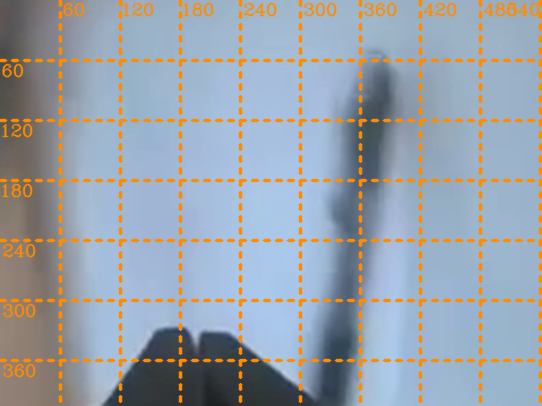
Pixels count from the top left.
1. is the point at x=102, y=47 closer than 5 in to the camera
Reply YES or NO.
NO.
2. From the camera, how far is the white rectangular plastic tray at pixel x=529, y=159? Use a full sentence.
The distance between the lens and the white rectangular plastic tray at pixel x=529, y=159 is 13.3 in.
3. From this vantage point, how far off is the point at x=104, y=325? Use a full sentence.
The camera sees the point at x=104, y=325 at a depth of 10.9 in.
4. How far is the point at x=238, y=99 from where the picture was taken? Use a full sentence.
The point at x=238, y=99 has a depth from the camera of 10.9 in.
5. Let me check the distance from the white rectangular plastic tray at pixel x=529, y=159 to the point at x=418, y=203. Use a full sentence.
The white rectangular plastic tray at pixel x=529, y=159 and the point at x=418, y=203 are 1.9 in apart.
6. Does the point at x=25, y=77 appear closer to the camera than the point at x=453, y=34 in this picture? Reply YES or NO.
YES.
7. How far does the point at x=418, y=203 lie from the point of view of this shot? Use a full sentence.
The point at x=418, y=203 has a depth from the camera of 12.6 in.
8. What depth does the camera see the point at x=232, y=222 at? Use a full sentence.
As far as I can tell, the point at x=232, y=222 is 11.3 in from the camera.
